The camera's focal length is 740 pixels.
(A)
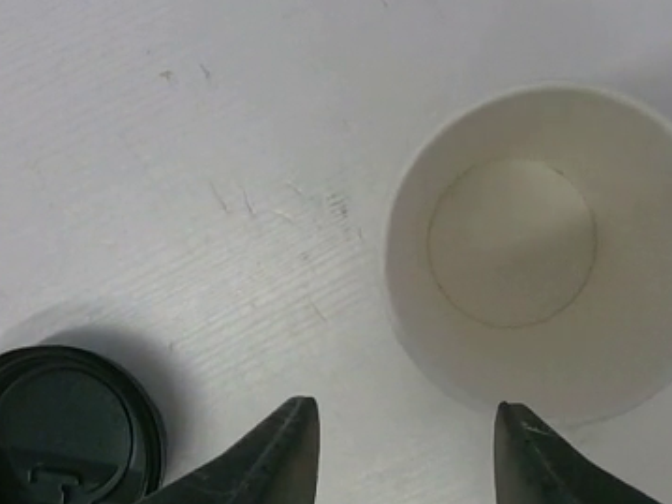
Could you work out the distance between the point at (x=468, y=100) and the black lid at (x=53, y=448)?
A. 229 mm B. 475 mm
A
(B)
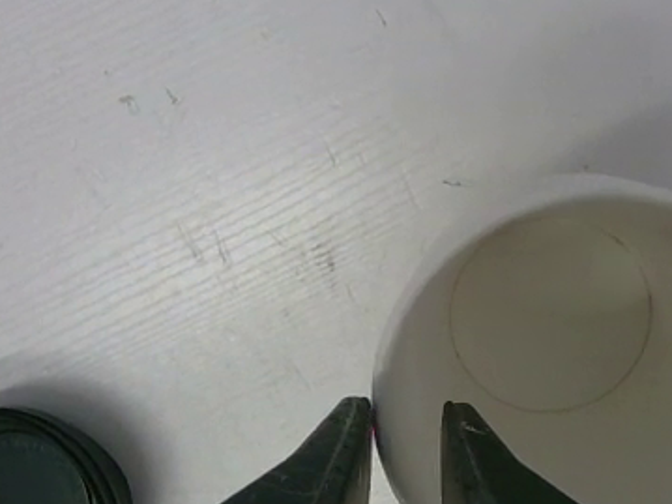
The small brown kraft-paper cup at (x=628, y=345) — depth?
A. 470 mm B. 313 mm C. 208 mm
C
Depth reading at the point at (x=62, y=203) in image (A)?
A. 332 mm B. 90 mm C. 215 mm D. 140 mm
A
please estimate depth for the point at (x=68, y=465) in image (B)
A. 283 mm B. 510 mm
A
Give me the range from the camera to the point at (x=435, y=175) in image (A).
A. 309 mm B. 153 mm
A
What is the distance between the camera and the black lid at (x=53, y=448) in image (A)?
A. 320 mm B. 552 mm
A
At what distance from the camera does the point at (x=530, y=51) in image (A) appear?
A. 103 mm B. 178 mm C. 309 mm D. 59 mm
C
